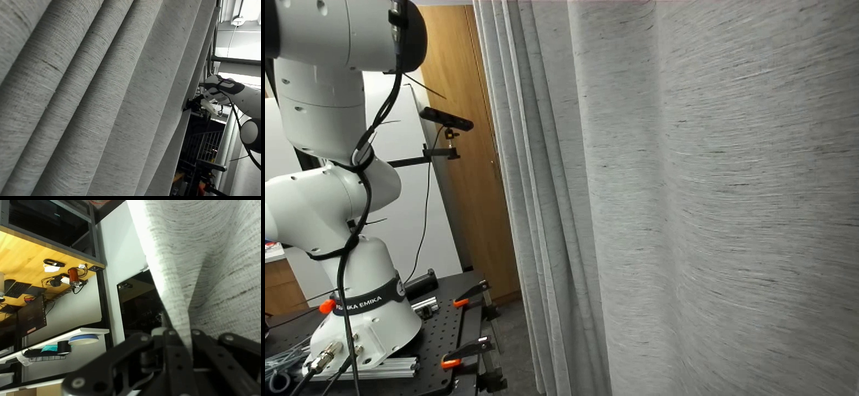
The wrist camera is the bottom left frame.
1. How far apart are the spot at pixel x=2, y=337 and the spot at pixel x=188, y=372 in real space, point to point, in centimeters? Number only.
274.5
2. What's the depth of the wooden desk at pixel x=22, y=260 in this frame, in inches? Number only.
62.6
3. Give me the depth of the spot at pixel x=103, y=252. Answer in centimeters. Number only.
210.4
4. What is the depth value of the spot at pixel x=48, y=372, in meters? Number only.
2.124
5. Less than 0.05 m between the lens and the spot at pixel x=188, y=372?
no
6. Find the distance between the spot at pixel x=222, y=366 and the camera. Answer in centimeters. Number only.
8.9
